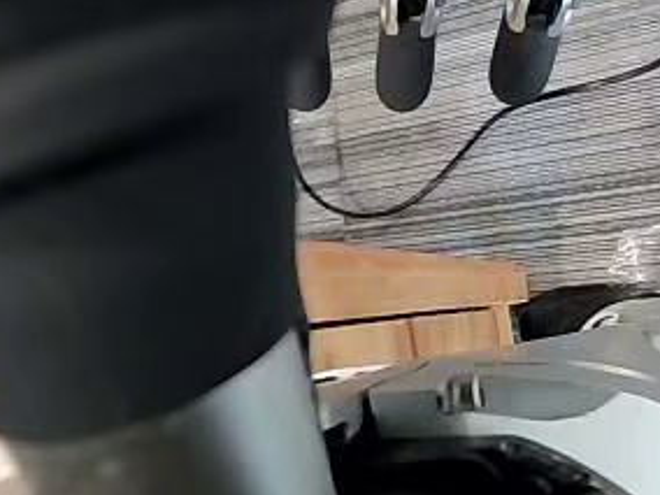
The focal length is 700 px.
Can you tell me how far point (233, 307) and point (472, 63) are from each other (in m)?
0.762

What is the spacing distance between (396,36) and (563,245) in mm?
591

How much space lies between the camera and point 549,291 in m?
0.726

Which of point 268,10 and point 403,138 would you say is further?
point 403,138

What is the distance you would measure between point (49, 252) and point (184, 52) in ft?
0.062

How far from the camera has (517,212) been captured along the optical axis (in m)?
0.747

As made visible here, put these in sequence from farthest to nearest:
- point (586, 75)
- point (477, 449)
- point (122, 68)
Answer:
point (586, 75) > point (477, 449) > point (122, 68)

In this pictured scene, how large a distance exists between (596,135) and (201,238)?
0.716m

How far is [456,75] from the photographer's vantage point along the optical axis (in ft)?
2.582

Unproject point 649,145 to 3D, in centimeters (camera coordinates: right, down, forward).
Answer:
(31.6, -10.1, 68.2)

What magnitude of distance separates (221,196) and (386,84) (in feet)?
0.465

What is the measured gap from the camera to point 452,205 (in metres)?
0.784

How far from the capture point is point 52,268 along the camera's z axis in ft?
0.187

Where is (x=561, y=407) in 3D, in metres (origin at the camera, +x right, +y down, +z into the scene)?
(0.044, 0.031, 0.131)

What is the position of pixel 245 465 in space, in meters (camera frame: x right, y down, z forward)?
(-0.008, 0.021, 0.068)

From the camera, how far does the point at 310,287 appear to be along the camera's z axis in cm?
38.3

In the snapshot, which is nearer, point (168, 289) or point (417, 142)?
point (168, 289)

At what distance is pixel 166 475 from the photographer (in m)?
0.067

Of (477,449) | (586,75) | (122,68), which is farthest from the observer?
(586,75)

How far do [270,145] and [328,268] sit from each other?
1.115 feet

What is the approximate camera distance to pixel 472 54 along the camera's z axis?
77.8cm

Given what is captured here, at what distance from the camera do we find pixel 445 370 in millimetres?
143
